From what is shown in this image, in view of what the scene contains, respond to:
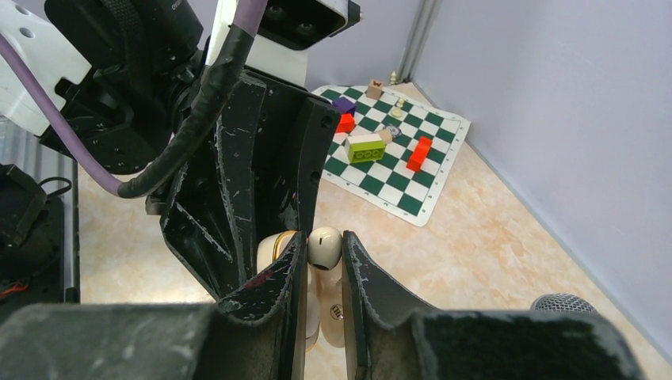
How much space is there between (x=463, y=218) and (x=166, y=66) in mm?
516

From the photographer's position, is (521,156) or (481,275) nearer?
(481,275)

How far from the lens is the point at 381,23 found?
75.3 centimetres

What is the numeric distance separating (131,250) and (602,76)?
2.365 feet

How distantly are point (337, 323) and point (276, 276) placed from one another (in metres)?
0.070

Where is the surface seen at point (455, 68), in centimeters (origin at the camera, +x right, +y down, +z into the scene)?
(26.2, -27.3, 75.1)

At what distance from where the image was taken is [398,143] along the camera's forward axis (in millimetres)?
689

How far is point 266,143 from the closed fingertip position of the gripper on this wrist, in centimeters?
7.5

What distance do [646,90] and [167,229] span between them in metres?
0.602

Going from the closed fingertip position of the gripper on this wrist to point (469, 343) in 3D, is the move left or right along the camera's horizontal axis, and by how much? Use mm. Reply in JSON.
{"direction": "right", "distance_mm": 16}

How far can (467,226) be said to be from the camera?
22.92 inches

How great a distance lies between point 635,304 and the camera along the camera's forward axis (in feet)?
1.728

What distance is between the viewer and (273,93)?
18.0cm

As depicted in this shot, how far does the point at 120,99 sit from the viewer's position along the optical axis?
0.758 ft

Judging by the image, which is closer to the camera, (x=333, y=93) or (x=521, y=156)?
(x=521, y=156)

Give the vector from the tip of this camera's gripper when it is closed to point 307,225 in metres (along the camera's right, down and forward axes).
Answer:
(-0.012, -0.002, 0.039)

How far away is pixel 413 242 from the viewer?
0.545 m

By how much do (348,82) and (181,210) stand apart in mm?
726

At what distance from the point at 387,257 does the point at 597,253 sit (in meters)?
0.360

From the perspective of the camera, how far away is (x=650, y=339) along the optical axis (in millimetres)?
507

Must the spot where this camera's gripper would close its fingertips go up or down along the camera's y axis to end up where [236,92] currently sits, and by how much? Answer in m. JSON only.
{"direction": "up", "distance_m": 0.066}

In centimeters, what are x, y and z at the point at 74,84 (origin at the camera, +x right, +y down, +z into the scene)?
(-17.5, -7.2, 22.6)

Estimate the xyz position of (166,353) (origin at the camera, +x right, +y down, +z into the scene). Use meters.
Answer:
(-0.015, 0.015, 0.031)

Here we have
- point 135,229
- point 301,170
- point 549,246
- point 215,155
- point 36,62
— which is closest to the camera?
point 215,155

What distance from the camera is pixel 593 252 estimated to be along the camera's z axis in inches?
22.37

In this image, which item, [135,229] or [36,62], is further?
[135,229]

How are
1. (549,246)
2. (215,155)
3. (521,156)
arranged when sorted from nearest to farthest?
(215,155) → (549,246) → (521,156)
